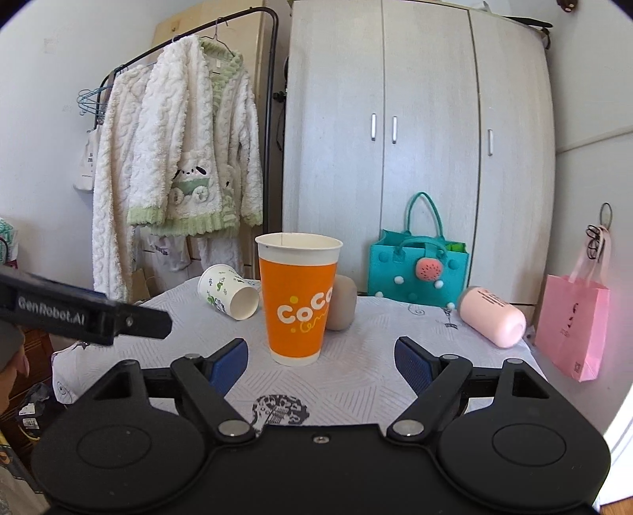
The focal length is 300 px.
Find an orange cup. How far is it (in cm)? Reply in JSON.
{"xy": [297, 263], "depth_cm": 26.9}
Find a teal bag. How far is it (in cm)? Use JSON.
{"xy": [410, 269], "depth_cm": 80.9}
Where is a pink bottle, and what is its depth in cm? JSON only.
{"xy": [482, 310], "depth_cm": 37.3}
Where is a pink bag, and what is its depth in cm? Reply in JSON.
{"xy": [568, 308], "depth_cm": 64.8}
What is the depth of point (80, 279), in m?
1.107
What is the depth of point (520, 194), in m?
0.860
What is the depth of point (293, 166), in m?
0.984
